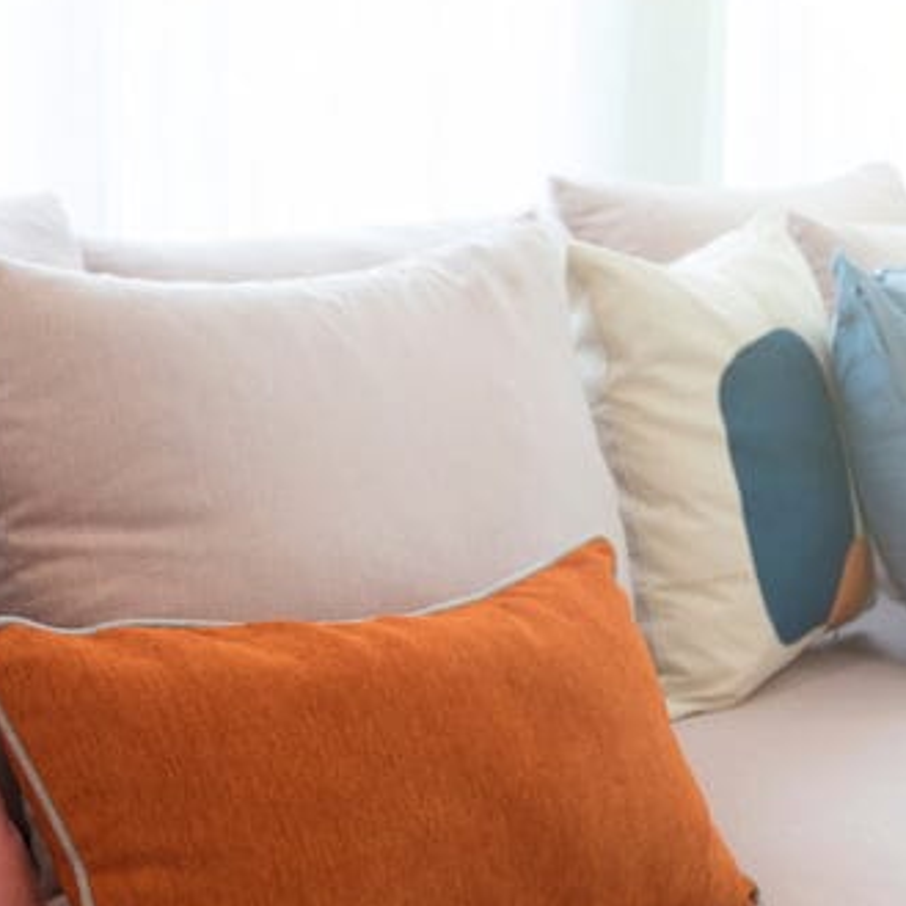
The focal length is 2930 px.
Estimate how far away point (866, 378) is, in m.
2.853
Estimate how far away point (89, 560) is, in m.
2.238
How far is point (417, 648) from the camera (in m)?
2.182
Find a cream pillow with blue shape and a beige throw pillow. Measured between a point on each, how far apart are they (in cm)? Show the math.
Cream pillow with blue shape: pixel (722, 455), depth ≈ 276.9 cm
Beige throw pillow: pixel (276, 436), depth ≈ 231.1 cm
Difference in the image plane ≈ 38.1 cm
Depth difference = 276.9 − 231.1 = 45.8 cm
Straight-line distance = √(difference in the image plane² + depth difference²) = √(38.1² + 45.8²) = 59.6 cm
